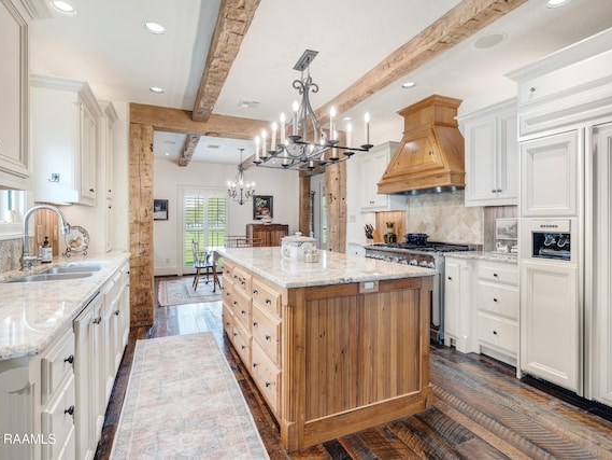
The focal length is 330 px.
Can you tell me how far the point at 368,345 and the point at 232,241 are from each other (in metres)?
6.60

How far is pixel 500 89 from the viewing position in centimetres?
354

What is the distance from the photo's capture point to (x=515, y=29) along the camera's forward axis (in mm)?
2477

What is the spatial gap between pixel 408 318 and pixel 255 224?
6064mm

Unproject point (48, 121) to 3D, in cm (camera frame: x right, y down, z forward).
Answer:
(-202, -85, 258)

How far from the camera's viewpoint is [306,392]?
1876mm

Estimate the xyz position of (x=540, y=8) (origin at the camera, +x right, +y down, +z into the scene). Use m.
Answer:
(1.57, -1.49, 2.22)

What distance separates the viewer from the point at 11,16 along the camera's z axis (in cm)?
152

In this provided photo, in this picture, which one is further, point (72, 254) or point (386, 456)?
point (72, 254)

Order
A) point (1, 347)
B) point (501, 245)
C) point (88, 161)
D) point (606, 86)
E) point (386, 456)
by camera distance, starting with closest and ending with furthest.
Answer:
point (1, 347) < point (386, 456) < point (606, 86) < point (88, 161) < point (501, 245)

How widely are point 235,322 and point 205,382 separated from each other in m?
0.64

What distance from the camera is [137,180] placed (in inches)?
158

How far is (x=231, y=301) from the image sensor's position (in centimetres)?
330

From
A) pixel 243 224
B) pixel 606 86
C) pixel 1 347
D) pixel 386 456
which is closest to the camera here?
pixel 1 347

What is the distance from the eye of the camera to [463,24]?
7.17ft

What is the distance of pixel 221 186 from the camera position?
8.21 metres

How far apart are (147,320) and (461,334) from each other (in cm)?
361

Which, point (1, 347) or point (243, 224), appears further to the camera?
point (243, 224)

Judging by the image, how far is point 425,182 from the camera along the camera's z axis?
3828 millimetres

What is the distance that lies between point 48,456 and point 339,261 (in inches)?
79.6

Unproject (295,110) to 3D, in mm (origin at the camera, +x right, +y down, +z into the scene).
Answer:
(-81, -894, 2472)

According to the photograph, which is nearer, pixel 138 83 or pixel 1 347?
pixel 1 347

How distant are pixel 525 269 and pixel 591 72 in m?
1.43
